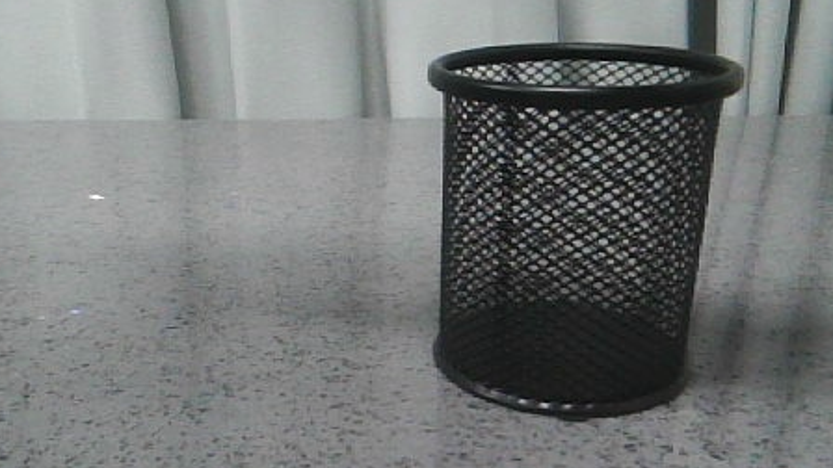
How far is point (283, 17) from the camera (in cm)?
64.4
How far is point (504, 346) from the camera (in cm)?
27.1
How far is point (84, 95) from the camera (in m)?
0.667
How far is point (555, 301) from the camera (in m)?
0.256
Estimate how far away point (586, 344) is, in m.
0.260
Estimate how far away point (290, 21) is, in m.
0.645
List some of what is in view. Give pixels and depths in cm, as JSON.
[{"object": "black mesh pen cup", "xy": [579, 175], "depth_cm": 24.3}]
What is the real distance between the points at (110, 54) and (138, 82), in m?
0.026
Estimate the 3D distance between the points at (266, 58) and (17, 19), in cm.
19.7
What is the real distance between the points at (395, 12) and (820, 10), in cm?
31.1
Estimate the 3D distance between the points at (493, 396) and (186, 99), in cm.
51.0
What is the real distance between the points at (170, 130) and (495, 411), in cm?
47.6
